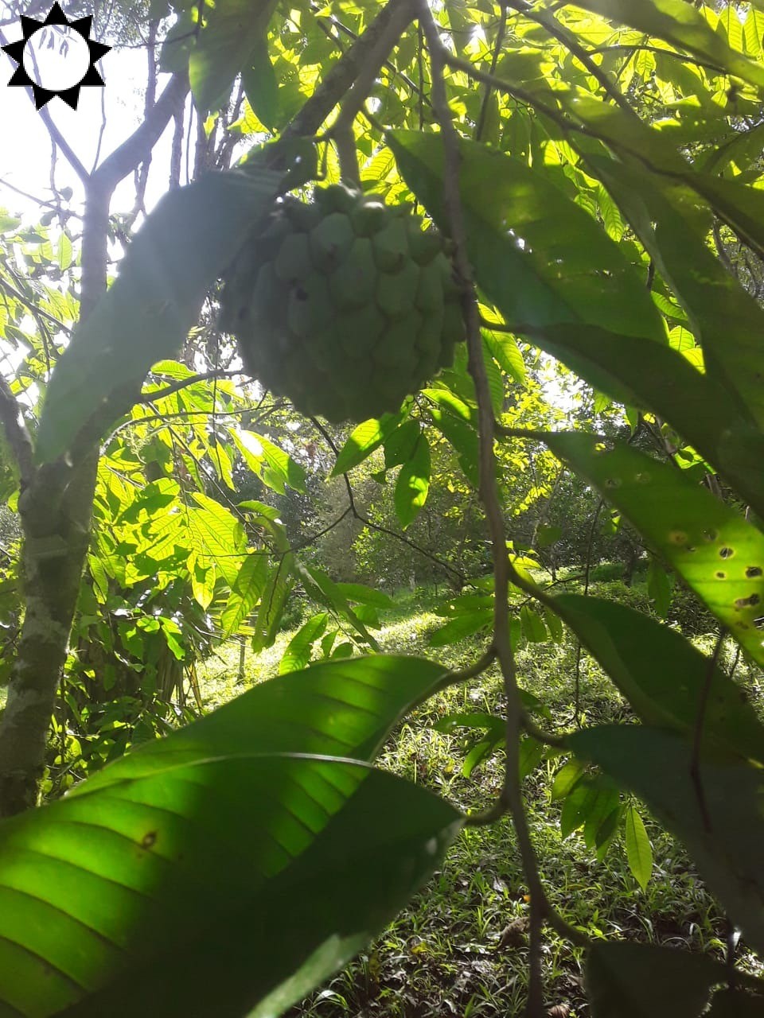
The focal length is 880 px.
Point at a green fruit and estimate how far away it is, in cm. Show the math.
Position in the image: (342, 305)
Opposite edges: (230, 268), (458, 341)
Size in pixels = √((458 − 230)² + (341 − 268)²) = 239 px
Physical size ≈ 10.0 cm
Depth = focal length × physical size ÷ size in pixels = 880 × 10.0 ÷ 239 = 36.8 cm
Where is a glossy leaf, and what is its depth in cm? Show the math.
Position in the image: (298, 716)
Opposite edges: (91, 777), (446, 673)
Size in pixels = √((446 − 91)² + (777 − 673)²) = 370 px
Physical size ≈ 12.8 cm
Depth = focal length × physical size ÷ size in pixels = 880 × 12.8 ÷ 370 = 30.4 cm
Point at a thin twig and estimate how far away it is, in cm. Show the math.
Position in the image: (700, 732)
Opposite edges: (706, 832), (723, 626)
Size in pixels = √((723 − 706)² + (832 − 626)²) = 207 px
Physical size ≈ 6.4 cm
Depth = focal length × physical size ÷ size in pixels = 880 × 6.4 ÷ 207 = 27.2 cm
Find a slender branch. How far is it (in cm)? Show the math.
Position in the image: (489, 506)
Opposite edges: (425, 0), (539, 1012)
Size in pixels = √((539 − 425)² + (1012 − 0)²) = 1018 px
Physical size ≈ 38.6 cm
Depth = focal length × physical size ÷ size in pixels = 880 × 38.6 ÷ 1018 = 33.4 cm
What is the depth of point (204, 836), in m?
0.256
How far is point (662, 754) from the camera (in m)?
0.287
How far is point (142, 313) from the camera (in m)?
0.281
